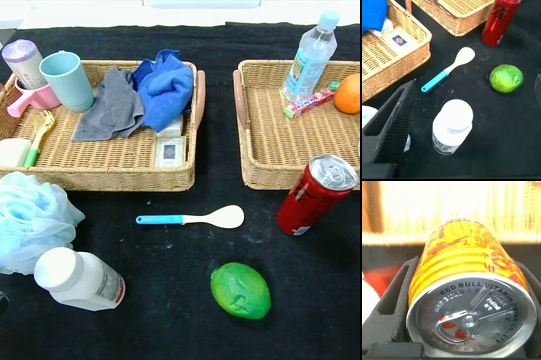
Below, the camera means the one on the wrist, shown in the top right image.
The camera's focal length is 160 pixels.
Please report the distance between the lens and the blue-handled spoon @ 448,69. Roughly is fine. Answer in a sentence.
The depth is 40 centimetres.

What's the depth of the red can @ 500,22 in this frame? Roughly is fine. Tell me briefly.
About 39 centimetres from the camera.

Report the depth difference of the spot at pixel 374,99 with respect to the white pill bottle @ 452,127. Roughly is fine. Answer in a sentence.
The spot at pixel 374,99 is 15 centimetres farther back.

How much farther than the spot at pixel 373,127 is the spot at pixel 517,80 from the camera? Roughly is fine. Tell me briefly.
About 27 centimetres further away.

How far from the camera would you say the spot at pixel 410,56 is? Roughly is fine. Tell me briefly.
Depth: 35 centimetres.

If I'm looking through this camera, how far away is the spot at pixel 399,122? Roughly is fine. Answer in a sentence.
I'd say 9 centimetres.

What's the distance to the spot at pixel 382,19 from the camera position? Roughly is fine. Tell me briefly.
About 37 centimetres.

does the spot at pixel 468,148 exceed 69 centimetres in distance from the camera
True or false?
false

